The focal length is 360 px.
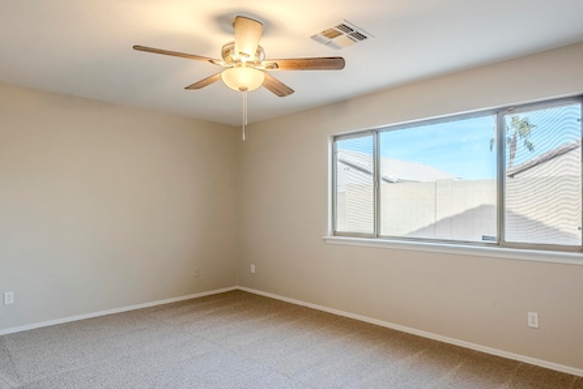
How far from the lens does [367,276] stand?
405 cm

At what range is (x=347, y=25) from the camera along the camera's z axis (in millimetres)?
2544

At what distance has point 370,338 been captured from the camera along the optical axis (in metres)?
3.50

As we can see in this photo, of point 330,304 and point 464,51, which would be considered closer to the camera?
point 464,51

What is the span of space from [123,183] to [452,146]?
12.7 ft

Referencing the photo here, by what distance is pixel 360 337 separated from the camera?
3539mm

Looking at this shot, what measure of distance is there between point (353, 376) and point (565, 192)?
7.36 ft

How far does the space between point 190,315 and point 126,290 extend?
3.07ft

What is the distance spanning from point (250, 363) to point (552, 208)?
2.82 m

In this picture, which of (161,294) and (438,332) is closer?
(438,332)

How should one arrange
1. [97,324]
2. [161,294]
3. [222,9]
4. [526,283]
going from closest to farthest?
1. [222,9]
2. [526,283]
3. [97,324]
4. [161,294]

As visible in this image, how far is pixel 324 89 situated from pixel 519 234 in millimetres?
2351

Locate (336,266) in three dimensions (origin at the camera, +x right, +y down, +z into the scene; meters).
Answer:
(0.56, 0.90, 4.38)

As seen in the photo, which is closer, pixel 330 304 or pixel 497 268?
pixel 497 268

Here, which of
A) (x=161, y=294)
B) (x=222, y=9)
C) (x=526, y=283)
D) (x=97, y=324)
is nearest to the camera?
(x=222, y=9)

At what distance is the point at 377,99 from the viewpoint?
4.03 m

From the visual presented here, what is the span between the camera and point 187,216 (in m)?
5.22

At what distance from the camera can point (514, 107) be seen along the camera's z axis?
3144mm

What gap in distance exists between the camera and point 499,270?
3.07m

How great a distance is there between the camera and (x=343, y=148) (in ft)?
15.0

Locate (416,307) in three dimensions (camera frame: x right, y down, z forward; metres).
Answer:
(1.28, 1.16, 3.60)

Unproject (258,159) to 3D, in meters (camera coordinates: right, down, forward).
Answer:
(-0.49, -0.51, 5.49)

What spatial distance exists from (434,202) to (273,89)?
6.58 feet
